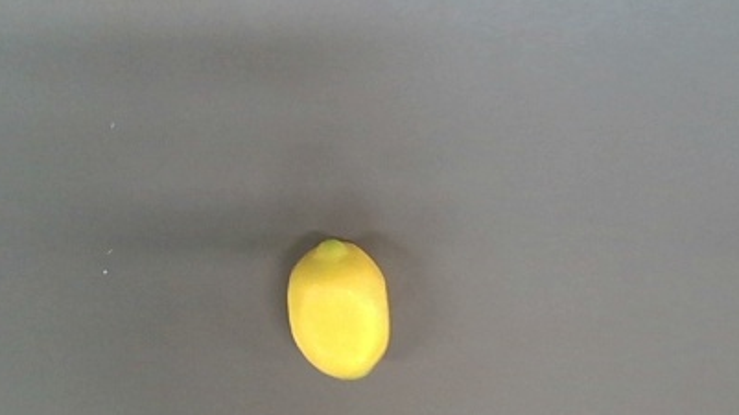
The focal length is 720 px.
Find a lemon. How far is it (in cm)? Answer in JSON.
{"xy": [340, 312], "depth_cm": 41.7}
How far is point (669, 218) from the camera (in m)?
0.454
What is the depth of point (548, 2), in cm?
41.1
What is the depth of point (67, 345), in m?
0.481
